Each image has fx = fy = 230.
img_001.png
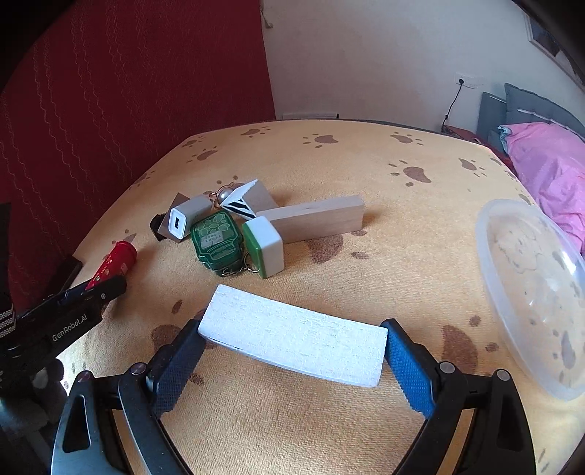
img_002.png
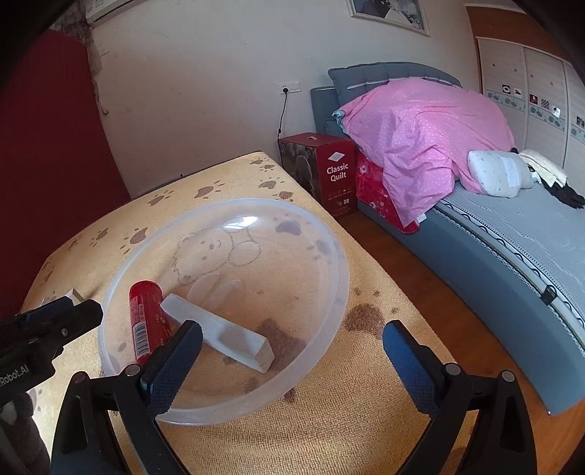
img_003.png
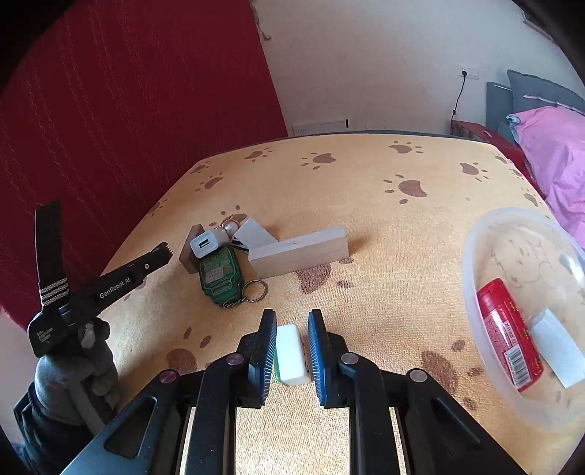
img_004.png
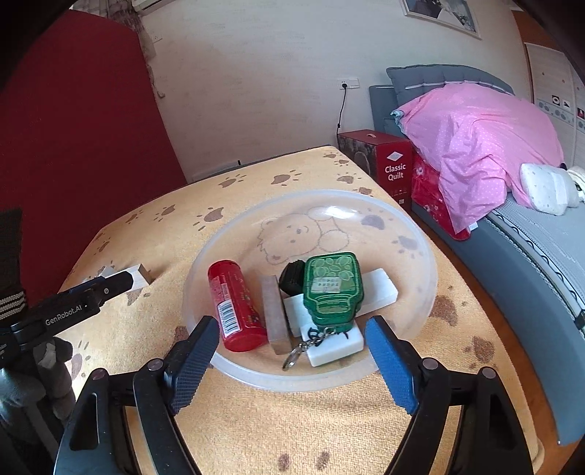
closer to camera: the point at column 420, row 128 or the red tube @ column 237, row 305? red tube @ column 237, row 305
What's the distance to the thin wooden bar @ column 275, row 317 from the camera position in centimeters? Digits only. 15.8
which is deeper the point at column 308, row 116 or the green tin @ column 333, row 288 point at column 308, row 116
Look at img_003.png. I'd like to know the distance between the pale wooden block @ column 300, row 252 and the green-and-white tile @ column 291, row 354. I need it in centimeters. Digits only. 9.3
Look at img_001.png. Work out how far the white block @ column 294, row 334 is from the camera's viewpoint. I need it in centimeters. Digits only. 10.3
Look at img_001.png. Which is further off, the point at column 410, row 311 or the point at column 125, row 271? point at column 125, row 271
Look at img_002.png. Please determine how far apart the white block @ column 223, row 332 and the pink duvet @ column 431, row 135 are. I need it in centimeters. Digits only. 106.1
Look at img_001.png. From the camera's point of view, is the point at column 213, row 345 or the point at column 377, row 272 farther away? point at column 377, row 272
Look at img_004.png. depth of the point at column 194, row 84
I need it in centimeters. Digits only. 113.5
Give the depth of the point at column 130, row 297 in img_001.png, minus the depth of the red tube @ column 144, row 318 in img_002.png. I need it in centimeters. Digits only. 2.9
